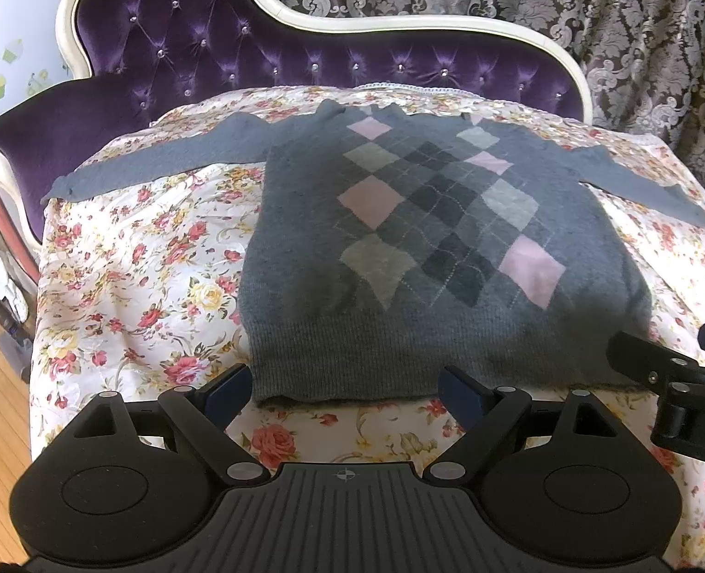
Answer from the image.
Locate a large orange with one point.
I can't see the large orange here.

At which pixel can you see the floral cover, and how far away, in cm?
(x=127, y=279), 27.9 centimeters

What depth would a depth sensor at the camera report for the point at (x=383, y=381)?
18.7 centimeters

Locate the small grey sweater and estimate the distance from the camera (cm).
(x=442, y=241), 26.9 centimeters

